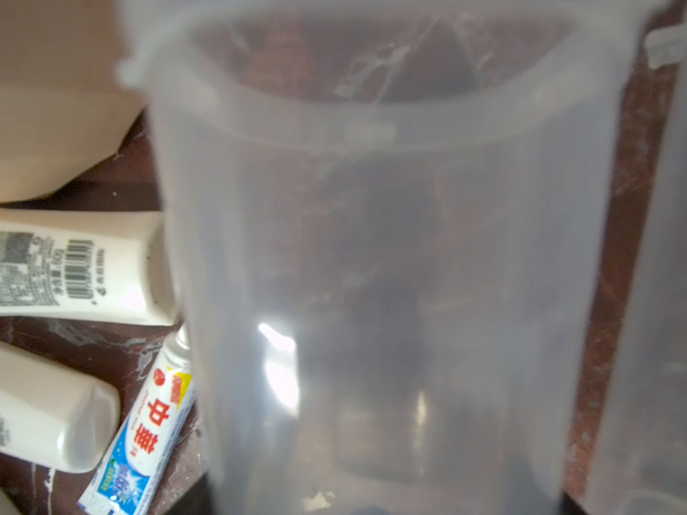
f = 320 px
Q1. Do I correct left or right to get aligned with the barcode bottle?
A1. left

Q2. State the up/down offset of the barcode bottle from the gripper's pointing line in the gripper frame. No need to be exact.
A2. 4 centimeters up

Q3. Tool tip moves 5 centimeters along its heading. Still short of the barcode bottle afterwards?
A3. no

